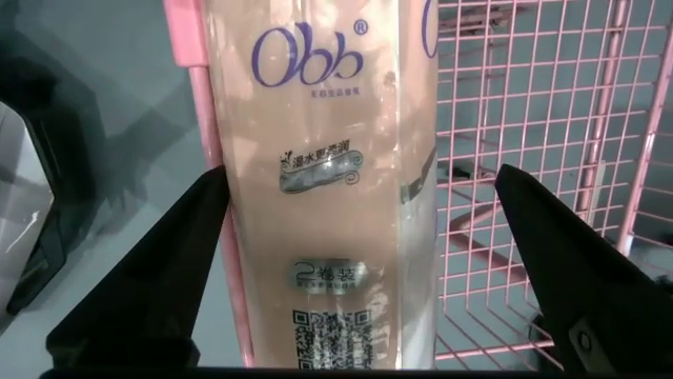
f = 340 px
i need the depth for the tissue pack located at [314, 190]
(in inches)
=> Roughly 3.9 in.
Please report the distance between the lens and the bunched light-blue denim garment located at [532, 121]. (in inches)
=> I can't see the bunched light-blue denim garment here.
